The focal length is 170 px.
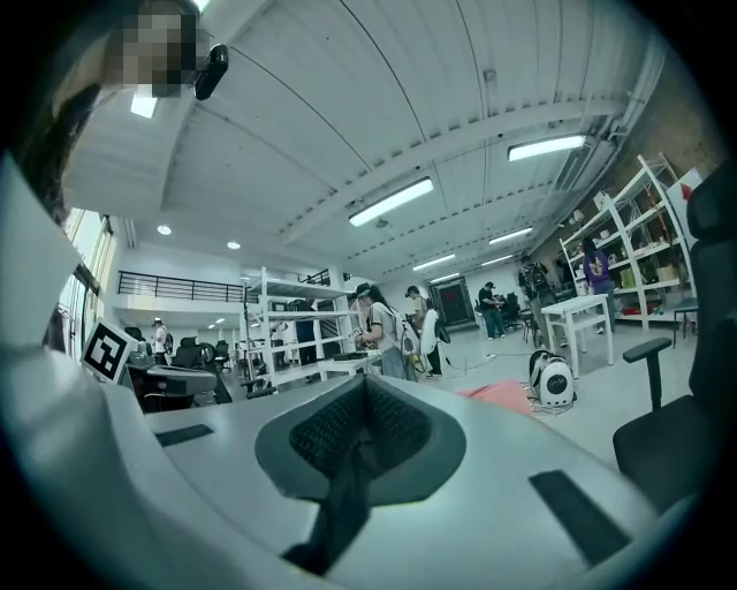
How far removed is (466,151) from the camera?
170.4 centimetres

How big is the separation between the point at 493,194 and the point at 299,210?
3.43 metres

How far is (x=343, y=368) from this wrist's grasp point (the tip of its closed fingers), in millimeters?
1758

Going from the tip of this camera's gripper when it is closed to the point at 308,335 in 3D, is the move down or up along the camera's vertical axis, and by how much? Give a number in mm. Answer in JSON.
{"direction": "down", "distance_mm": 789}

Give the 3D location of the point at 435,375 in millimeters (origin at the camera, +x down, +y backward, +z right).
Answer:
(1468, -2800, 1206)

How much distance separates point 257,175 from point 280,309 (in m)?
1.73

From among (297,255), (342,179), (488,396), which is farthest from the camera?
(297,255)

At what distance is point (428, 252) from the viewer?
5007 mm

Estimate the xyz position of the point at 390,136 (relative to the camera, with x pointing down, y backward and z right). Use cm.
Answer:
(-167.9, -149.5, 24.9)

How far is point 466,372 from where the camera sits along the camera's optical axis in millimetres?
2502

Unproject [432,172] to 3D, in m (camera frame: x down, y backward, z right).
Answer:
(-1.684, -2.073, 0.905)

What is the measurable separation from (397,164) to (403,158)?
99 mm

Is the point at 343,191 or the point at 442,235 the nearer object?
the point at 343,191

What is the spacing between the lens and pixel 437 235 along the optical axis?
3976mm

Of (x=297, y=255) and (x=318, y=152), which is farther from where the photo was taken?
(x=297, y=255)

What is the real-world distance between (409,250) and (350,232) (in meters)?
1.97

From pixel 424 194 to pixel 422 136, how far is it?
1075mm

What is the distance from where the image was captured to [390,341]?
5.241 feet

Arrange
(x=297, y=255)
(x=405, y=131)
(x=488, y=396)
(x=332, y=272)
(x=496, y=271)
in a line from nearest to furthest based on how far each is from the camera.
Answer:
(x=488, y=396) → (x=405, y=131) → (x=297, y=255) → (x=332, y=272) → (x=496, y=271)

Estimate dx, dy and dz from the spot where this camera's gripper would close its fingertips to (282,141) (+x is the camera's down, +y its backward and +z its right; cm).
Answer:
(-158.1, -121.3, -85.2)

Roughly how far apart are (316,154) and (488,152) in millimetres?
2250

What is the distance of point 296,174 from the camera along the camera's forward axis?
1785mm

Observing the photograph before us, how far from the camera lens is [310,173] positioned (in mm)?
1813

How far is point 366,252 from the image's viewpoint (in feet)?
14.21

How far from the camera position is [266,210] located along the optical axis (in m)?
2.23

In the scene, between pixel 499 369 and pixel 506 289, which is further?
pixel 506 289

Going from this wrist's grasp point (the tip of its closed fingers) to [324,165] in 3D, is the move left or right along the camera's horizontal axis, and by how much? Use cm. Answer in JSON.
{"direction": "left", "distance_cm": 50.6}
